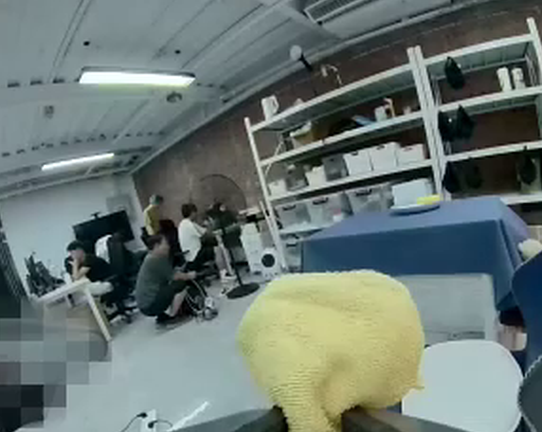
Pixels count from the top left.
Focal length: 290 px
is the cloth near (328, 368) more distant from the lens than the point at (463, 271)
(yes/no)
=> No.
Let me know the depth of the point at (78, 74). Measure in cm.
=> I'd say 281.8cm.
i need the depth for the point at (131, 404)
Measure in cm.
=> Somewhere near 155.5cm.
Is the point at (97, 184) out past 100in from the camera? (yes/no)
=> Yes.
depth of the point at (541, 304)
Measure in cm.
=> I'd say 45.6cm.
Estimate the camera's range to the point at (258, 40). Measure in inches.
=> Close to 126.7in.
